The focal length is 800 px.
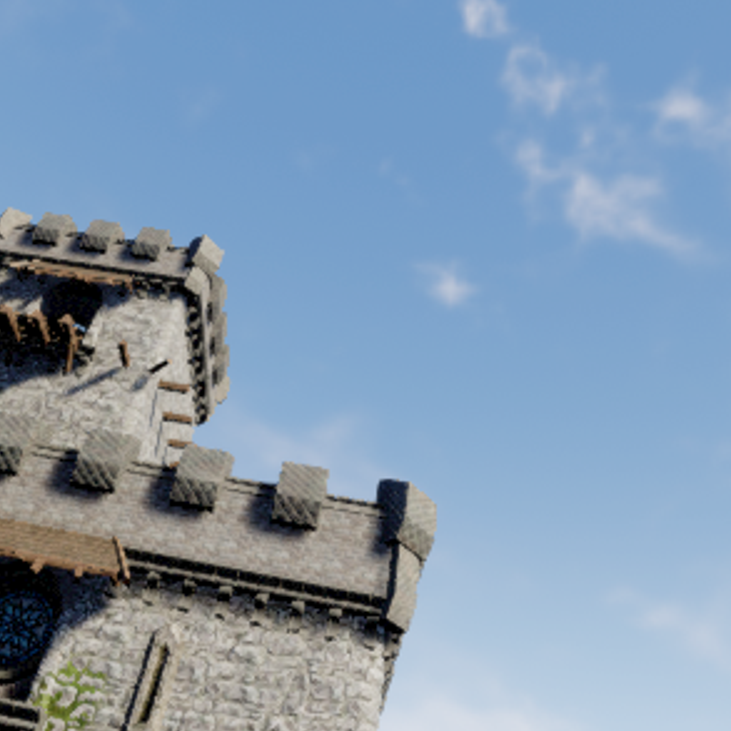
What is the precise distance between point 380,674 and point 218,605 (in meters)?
4.60

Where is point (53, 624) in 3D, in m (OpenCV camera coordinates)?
(-8.65, 7.08, 22.02)

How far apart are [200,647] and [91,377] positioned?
613 inches

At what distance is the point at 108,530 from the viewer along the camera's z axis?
22606 mm

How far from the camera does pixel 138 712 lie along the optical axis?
19961 millimetres

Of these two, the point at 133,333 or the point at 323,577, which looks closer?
the point at 323,577

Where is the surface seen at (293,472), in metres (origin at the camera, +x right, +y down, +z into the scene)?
(-2.26, 3.12, 23.79)

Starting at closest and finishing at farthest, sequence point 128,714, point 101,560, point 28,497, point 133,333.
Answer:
point 128,714, point 101,560, point 28,497, point 133,333

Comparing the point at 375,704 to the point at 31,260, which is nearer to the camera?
the point at 375,704

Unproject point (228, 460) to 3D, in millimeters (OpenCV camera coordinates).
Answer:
(-4234, 2816, 24047)

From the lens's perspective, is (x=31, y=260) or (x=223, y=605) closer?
(x=223, y=605)

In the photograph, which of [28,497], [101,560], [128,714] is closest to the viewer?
[128,714]

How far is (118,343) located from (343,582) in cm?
1736

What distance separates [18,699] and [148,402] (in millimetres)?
14914

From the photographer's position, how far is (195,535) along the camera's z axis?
22781 mm

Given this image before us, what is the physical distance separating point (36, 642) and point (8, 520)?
3.38 metres

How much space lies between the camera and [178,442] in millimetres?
37885

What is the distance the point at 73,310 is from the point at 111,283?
2.87 metres

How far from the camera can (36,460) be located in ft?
78.0

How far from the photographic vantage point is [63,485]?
23.3 meters

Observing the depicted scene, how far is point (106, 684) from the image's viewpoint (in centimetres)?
2040

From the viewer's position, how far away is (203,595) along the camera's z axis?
22.1 m

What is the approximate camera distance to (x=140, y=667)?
68.1ft
